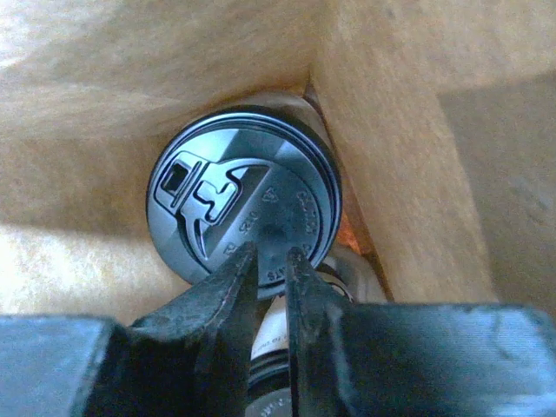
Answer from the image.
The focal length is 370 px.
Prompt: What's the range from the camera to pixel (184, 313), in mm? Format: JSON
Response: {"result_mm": 81}

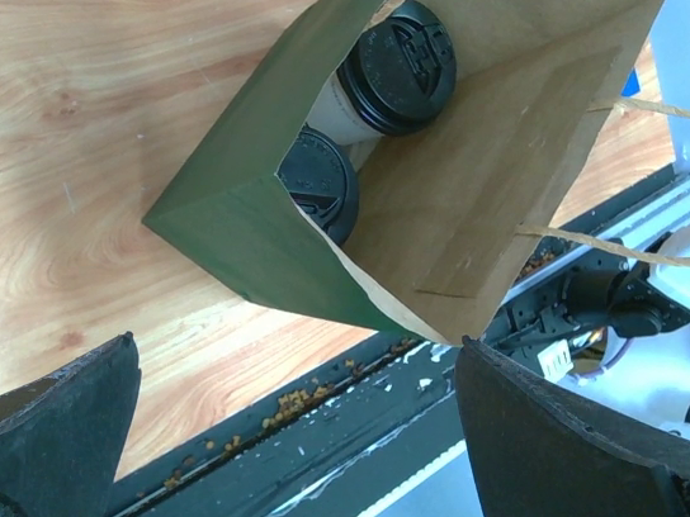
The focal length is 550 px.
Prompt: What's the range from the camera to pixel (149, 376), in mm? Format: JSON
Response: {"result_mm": 416}

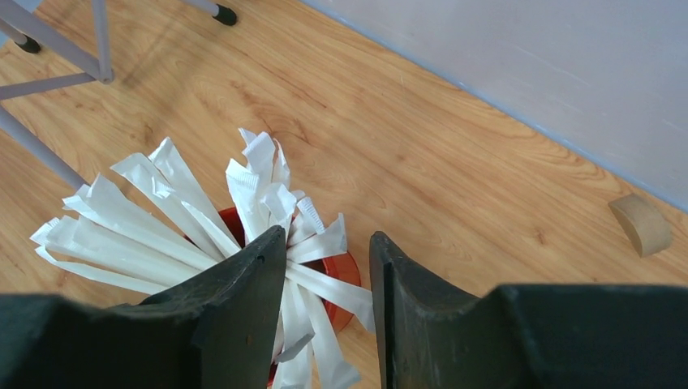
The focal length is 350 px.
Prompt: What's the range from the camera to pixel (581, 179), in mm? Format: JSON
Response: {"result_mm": 328}

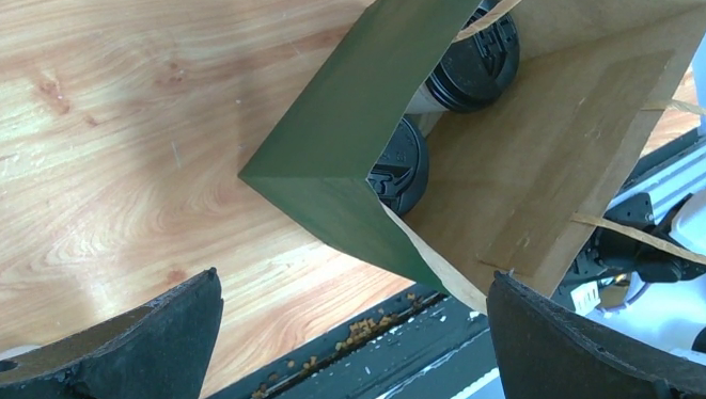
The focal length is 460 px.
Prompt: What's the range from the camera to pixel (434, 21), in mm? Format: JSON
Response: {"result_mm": 224}

